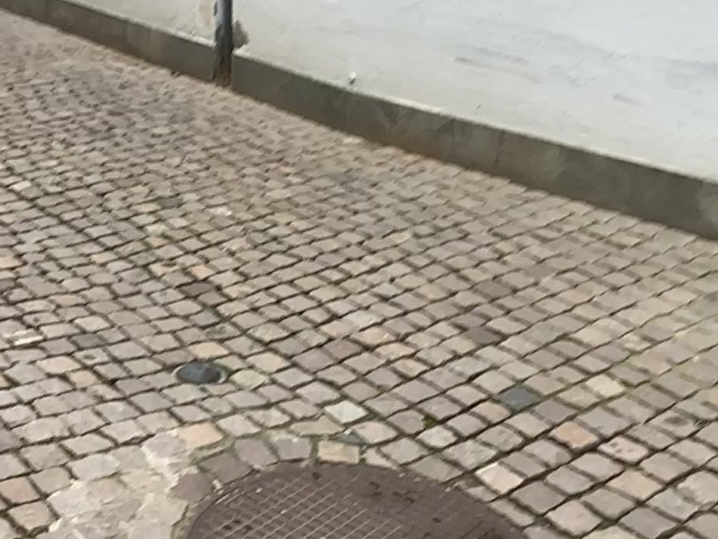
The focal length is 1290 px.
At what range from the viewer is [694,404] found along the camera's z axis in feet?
10.7

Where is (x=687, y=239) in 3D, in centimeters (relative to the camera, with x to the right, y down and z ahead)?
(104, -10, 424)

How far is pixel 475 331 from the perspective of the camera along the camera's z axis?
365cm

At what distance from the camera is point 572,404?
3284mm

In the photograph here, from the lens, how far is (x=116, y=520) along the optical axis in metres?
2.68

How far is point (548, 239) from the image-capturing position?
425 centimetres

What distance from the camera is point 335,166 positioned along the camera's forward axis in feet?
16.1

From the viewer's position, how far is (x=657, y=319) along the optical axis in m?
3.71

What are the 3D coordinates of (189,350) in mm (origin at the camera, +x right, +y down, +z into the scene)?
(-457, 217, 3480)

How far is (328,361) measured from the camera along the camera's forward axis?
3463 millimetres

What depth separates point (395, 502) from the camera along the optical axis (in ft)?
9.42

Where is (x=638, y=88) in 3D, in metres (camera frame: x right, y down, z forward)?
(0.91, -0.60, 4.32)
